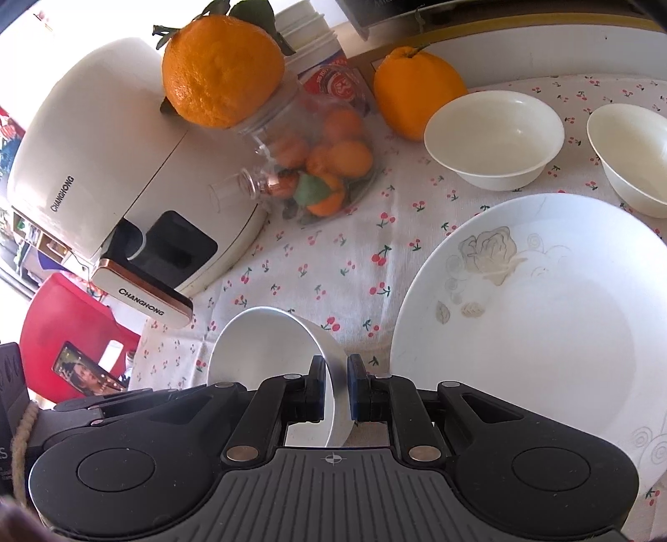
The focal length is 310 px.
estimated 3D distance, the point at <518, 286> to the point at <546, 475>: 14.3 cm.
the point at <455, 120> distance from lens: 21.6 cm.
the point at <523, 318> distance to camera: 15.8 cm.
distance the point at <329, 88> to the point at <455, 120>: 14.2 cm.
